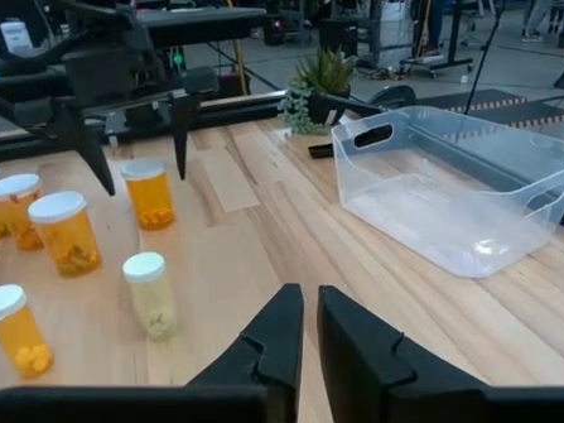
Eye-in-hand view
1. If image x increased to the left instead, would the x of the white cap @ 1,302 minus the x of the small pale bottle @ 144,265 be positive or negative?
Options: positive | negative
positive
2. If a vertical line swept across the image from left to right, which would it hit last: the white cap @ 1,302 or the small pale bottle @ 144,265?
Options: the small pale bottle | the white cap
the small pale bottle
